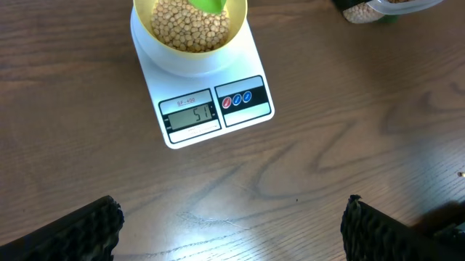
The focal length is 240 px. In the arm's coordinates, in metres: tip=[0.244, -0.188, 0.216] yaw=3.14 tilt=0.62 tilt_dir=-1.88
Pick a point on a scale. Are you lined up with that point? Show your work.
Scale: at (212, 102)
Spot straight below the gripper: (197, 177)
Error right in the picture ~ 0.015 m
Error up in the picture ~ 0.098 m
Picture right, in the arm's axes = (cos(yaw), sin(yaw)) = (cos(3.14), sin(3.14)) = (-1.000, 0.002)
Picture up, in the arm's axes = (-sin(yaw), cos(yaw)) = (-0.002, -1.000)
Move = error right * picture right + error up * picture up = 0.015 * (-1.000, 0.002) + 0.098 * (-0.002, -1.000) = (-0.015, -0.098) m
Goal = tip + move = (0.244, -0.188) + (-0.015, -0.098) = (0.229, -0.286) m
Length of the move = sqrt((-0.015)**2 + (-0.098)**2) = 0.099 m
Lined up (within 0.02 m)? 0.099 >= 0.02, so no
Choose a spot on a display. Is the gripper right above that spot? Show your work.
Display: at (189, 117)
Spot straight below the gripper: (197, 177)
Error right in the picture ~ -0.013 m
Error up in the picture ~ 0.078 m
Picture right, in the arm's axes = (cos(yaw), sin(yaw)) = (cos(3.14), sin(3.14)) = (-1.000, 0.002)
Picture up, in the arm's axes = (-sin(yaw), cos(yaw)) = (-0.002, -1.000)
Move = error right * picture right + error up * picture up = -0.013 * (-1.000, 0.002) + 0.078 * (-0.002, -1.000) = (0.013, -0.078) m
Goal = tip + move = (0.244, -0.188) + (0.013, -0.078) = (0.257, -0.266) m
Length of the move = sqrt(0.013**2 + (-0.078)**2) = 0.079 m
Lined up (within 0.02 m)? 0.079 >= 0.02, so no
